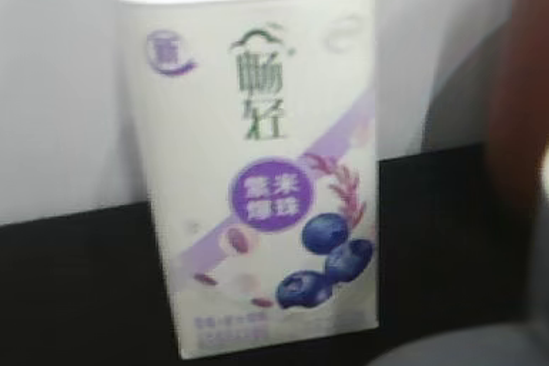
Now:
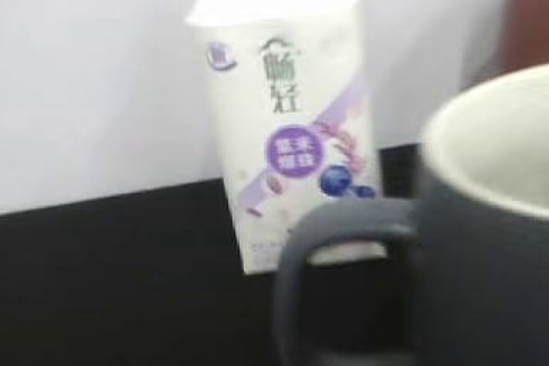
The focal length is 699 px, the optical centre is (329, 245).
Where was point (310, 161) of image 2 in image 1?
[292, 208]
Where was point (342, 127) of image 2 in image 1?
[343, 160]
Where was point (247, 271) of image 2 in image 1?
[186, 355]
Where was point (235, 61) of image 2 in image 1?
[193, 62]
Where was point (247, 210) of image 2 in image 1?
[194, 275]
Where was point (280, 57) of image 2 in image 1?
[262, 59]
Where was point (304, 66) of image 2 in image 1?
[296, 72]
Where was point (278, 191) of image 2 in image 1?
[243, 250]
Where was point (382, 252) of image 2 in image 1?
[375, 321]
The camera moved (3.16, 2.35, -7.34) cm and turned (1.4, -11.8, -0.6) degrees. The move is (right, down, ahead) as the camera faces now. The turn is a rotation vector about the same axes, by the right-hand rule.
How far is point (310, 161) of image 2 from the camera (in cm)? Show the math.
In image 1: (292, 208)
Lens distortion: small
Corrected for the turn = (292, 208) rotated by (-1.4, 11.8, 0.6) degrees = (437, 225)
Shift in x = 437 - 310 = 127 px
Pixels from centre = 437 - 329 = 108 px
Depth = (focal length × move right - pixels from centre × move ahead) / shift = (699 × 3.16 - 108 × (-7.34)) / 127 = (2208.84 - (-792.72)) / 127 = 3001.56 / 127 = 23.6 cm
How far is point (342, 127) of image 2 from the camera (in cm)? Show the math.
In image 1: (343, 160)
Lens distortion: small
Corrected for the turn = (343, 160) rotated by (-1.4, 11.8, 0.6) degrees = (490, 176)
Shift in x = 490 - 342 = 148 px
Pixels from centre = 490 - 329 = 161 px
Depth = (focal length × move right - pixels from centre × move ahead) / shift = (699 × 3.16 - 161 × (-7.34)) / 148 = (2208.84 - (-1181.74)) / 148 = 3390.58 / 148 = 22.9 cm
